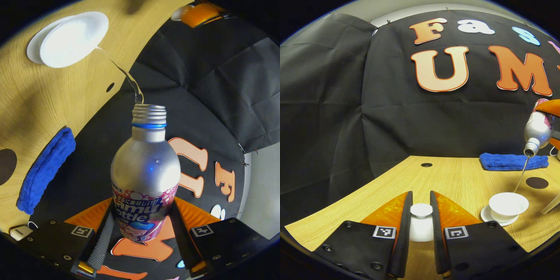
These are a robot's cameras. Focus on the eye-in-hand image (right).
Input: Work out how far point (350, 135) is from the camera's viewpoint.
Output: 61.3 cm
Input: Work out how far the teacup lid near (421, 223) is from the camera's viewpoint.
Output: 8.3 cm
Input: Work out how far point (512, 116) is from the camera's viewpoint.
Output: 50.6 cm
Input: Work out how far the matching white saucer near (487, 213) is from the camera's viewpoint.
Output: 19.6 cm
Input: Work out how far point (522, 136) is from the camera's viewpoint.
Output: 50.7 cm
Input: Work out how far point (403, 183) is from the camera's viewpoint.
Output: 41.7 cm
